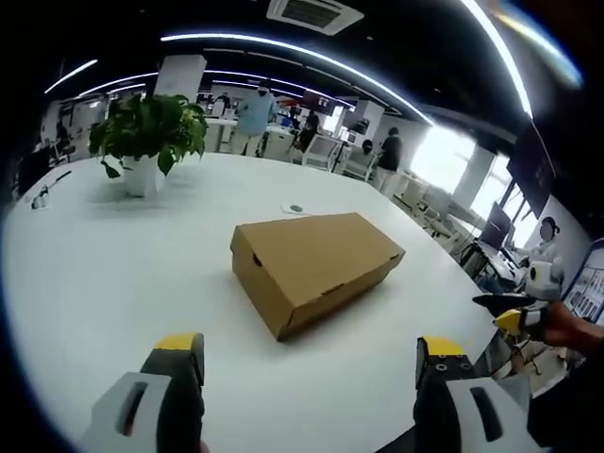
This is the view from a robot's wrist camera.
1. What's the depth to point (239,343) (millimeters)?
228
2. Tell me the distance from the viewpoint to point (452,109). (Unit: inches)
105.5
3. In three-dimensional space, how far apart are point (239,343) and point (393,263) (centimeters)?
31.1
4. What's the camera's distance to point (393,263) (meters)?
0.374
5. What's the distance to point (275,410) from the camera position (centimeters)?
17.0
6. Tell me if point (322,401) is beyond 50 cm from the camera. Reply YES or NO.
NO.
